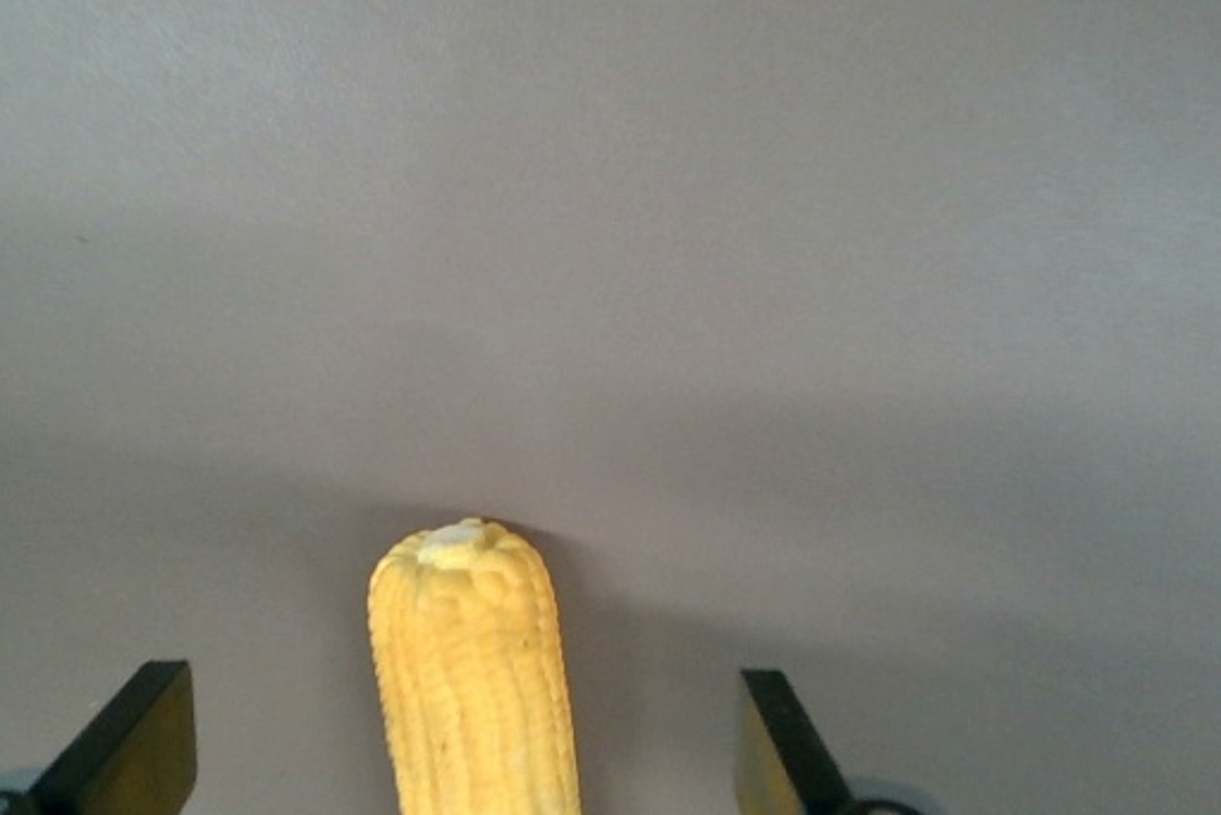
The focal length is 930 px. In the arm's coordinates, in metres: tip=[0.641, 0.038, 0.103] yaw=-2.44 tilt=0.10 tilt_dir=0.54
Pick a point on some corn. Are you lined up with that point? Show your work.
Corn: pixel (462, 598)
Going straight down, the gripper lands at: (521, 551)
Gap right in the picture ≈ -0.013 m
Gap up in the picture ≈ -0.010 m
Picture right, in the arm's axes = (cos(yaw), sin(yaw)) = (cos(-2.44), sin(-2.44)) = (-0.764, -0.645)
Picture up, in the arm's axes = (-sin(yaw), cos(yaw)) = (0.645, -0.764)
Move = gap right * picture right + gap up * picture up = -0.013 * (-0.764, -0.645) + (-0.010) * (0.645, -0.764) = (0.003, 0.016) m
Goal = tip + move = (0.641, 0.038) + (0.003, 0.016) = (0.644, 0.054) m
Distance to move = sqrt(0.003^2 + 0.016^2) = 0.016 m
Lined up (within 0.02 m)? 0.016 < 0.02, so yes
